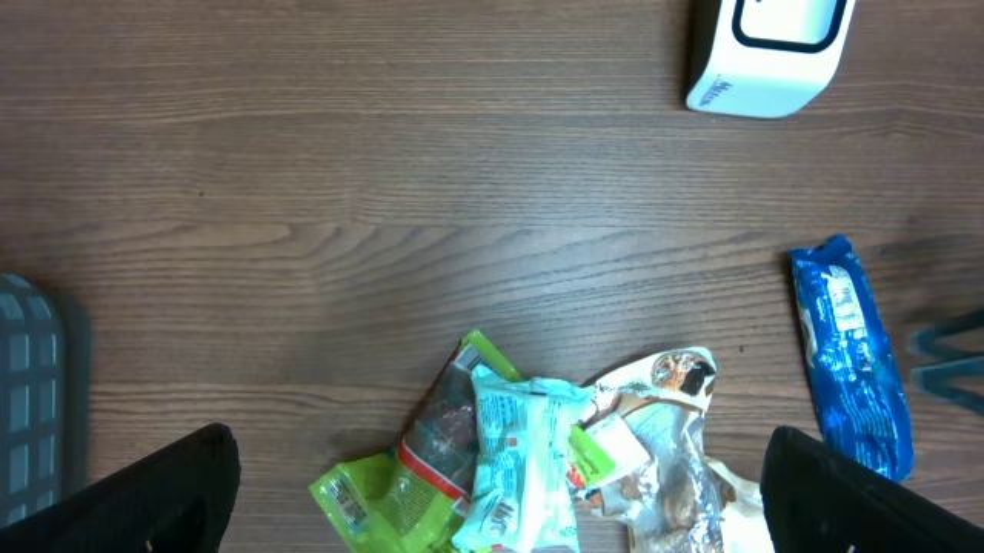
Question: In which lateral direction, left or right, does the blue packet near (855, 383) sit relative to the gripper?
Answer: Right.

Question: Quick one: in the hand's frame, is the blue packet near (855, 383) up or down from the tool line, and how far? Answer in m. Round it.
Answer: 0.16 m down.

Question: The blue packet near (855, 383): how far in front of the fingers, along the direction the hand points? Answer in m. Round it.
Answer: 0.22 m.

